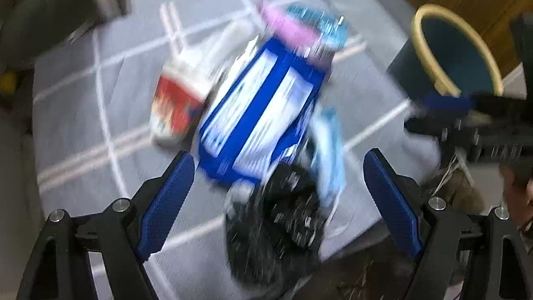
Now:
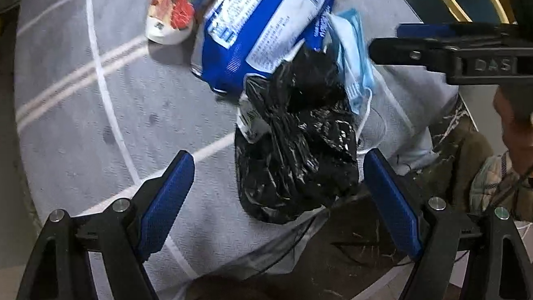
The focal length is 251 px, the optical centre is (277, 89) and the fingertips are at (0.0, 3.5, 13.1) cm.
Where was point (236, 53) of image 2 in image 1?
[225, 159]
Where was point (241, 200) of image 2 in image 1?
[229, 267]
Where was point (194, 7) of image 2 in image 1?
[190, 114]
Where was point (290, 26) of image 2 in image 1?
[273, 129]
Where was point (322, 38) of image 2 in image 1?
[301, 138]
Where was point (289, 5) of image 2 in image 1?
[272, 110]
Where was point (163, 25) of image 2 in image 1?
[164, 126]
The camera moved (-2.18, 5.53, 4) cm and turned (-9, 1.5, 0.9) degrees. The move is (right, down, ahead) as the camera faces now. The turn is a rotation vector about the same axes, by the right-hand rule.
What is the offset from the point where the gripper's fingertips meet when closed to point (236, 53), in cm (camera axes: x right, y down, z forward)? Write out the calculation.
Same point in image 1: (225, 159)
Lens distortion: small
Without the rotation = (225, 159) rotated by (9, -1.5, -0.9) degrees = (221, 119)
Parallax in y = 119 − 53 = 66 px
Pixels from centre = 119 − 89 = 30 px
Depth = (focal length × move down − pixels from centre × move ahead) ÷ parallax = (251 × 5.53 − 30 × 4) ÷ 66 = (1388.03 − 120) ÷ 66 = 1268.03 ÷ 66 = 19.2 cm
Right of the camera = (x − centre x) × depth ÷ focal length = (236 − 277) × 19.2 ÷ 251 = -3.1 cm
Down from the camera = (y − centre y) × depth ÷ focal length = (53 − 89) × 19.2 ÷ 251 = -2.8 cm
From the fingertips = (right, down, depth) − fingertips = (-3.1, -2.8, 19.2) − (0.0, 3.5, 13.1) = (-3.1, -6.3, 6.1) cm
Between the fingers? no
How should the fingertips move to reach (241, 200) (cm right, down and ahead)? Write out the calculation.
Same point in image 1: (229, 267)
Lens distortion: too large to triangulate
Estimated depth ≈ 17.3 cm
Right of the camera ≈ -2.6 cm
Down from the camera ≈ 8.3 cm
From the fingertips = (right, down, depth) − fingertips = (-2.6, 8.3, 17.3) − (0.0, 3.5, 13.1) = (-2.6, 4.8, 4.2) cm
Between the fingers? no
